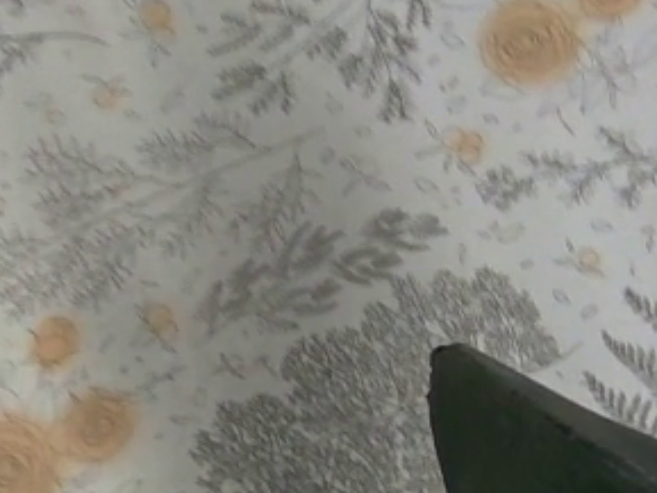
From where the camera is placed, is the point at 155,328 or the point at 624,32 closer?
the point at 155,328

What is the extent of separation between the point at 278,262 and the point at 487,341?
90 millimetres

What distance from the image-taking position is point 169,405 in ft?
1.19

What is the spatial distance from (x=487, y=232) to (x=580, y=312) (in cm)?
4.8

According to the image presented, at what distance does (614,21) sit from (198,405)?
0.23 metres

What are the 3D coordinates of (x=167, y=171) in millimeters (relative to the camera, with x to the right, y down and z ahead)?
(-69, -32, 373)

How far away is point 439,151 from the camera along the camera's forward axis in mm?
382

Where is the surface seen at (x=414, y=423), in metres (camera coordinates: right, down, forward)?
(0.033, 0.071, 0.367)

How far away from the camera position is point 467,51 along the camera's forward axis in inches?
15.27

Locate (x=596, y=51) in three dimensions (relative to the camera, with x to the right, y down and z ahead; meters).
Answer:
(0.109, -0.081, 0.391)

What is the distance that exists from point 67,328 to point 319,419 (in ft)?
0.36

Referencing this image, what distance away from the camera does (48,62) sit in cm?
37.6

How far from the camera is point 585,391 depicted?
373 mm

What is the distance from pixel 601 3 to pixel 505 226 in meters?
0.10

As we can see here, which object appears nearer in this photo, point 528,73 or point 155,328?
point 155,328

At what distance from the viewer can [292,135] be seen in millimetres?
379

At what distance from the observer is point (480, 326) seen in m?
0.37

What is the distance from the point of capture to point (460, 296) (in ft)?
1.23

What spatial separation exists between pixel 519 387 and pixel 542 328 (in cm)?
25.6

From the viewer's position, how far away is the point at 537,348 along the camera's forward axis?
374 millimetres
